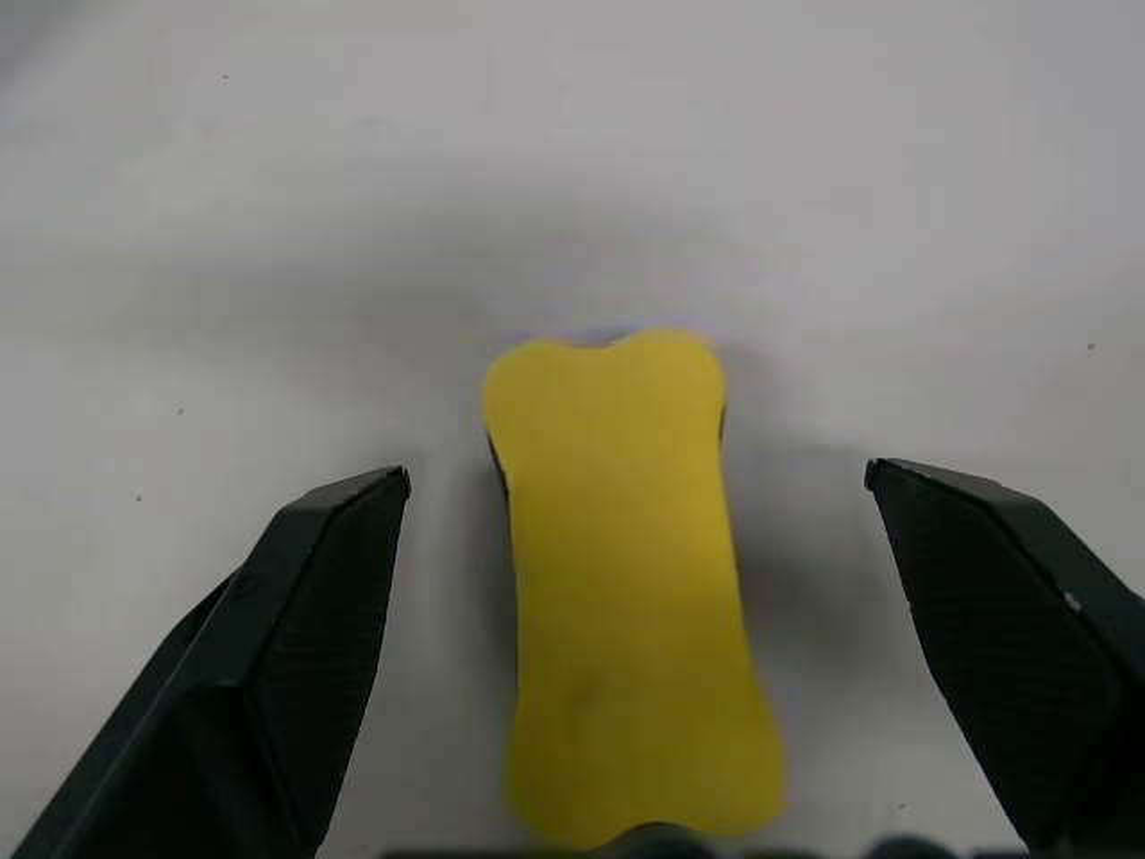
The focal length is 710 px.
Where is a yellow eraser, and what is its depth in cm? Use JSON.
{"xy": [641, 720], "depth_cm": 8.8}
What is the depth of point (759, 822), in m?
0.084
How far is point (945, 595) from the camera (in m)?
0.083
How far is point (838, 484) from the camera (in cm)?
12.2
